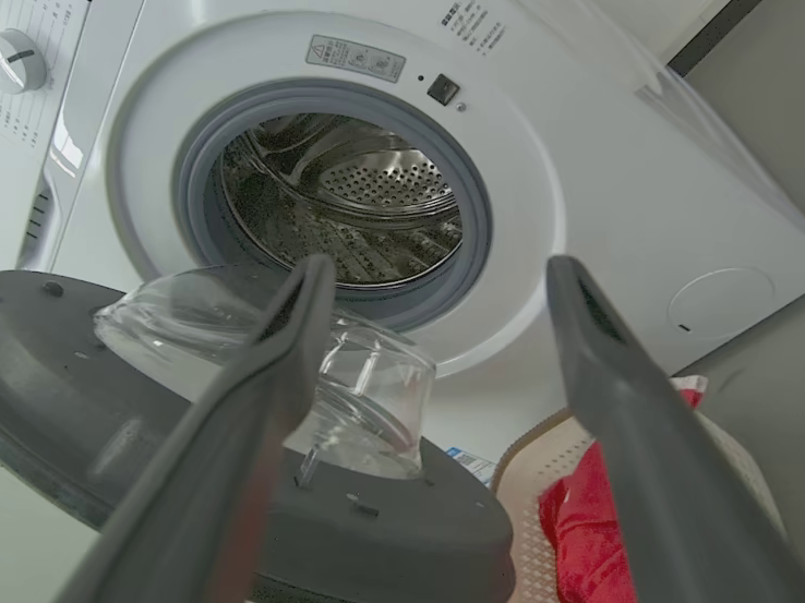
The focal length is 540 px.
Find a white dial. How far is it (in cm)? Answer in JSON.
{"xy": [21, 68], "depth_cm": 46.0}
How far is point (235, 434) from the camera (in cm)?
7.6
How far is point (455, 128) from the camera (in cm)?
50.1
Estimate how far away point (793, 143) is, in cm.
73.6
